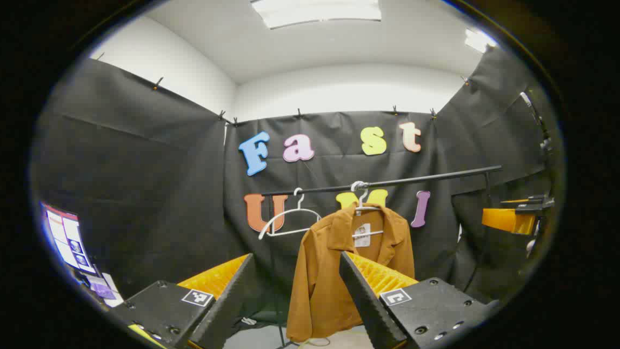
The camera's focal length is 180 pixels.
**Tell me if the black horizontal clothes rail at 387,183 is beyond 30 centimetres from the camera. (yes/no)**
Yes

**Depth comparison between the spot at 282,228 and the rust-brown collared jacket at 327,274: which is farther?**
spot at 282,228

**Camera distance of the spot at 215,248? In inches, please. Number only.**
34.2

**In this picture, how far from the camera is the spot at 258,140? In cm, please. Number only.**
113.5

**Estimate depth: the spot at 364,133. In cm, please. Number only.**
108.5

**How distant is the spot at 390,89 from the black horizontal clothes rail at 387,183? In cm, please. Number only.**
157.1

